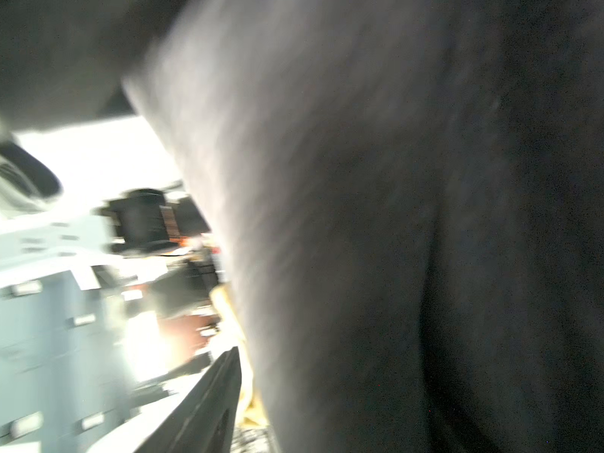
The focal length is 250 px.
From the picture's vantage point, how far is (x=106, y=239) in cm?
30.2

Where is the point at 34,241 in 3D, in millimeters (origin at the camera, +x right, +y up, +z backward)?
(-280, -14, -269)

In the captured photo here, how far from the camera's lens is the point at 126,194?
0.331 metres

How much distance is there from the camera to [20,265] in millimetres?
260

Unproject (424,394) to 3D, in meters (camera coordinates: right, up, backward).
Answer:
(0.030, -0.038, -0.062)

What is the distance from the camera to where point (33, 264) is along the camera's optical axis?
0.266 metres

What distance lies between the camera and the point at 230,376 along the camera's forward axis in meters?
0.086

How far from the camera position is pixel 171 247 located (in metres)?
0.341

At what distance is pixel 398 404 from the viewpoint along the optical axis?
6.0cm

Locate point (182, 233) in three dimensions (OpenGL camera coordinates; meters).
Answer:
(-0.164, -0.009, -0.353)

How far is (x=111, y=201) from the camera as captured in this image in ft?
1.047

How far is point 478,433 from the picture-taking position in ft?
0.186
